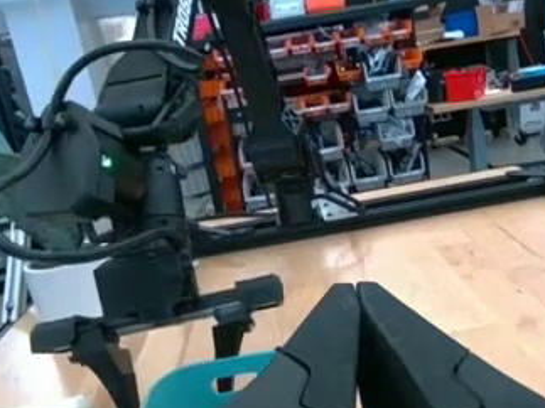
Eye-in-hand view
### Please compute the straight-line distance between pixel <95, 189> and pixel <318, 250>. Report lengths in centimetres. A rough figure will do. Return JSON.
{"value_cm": 38}

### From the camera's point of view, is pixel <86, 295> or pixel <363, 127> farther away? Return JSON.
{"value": "pixel <363, 127>"}

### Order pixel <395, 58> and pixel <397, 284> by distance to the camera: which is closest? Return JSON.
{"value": "pixel <397, 284>"}

